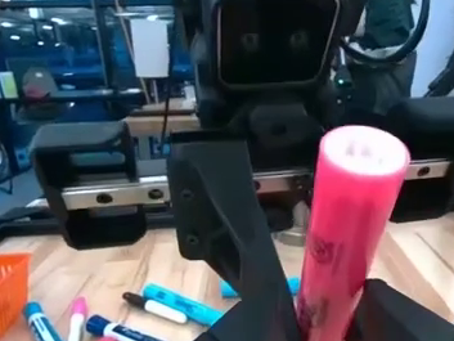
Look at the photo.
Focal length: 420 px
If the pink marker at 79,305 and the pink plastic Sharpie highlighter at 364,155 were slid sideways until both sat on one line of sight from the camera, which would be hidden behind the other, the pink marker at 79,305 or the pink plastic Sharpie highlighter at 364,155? The pink marker
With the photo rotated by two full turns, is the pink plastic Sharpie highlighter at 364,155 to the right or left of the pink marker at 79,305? Right
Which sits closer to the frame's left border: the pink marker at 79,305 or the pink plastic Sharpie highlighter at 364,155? The pink marker
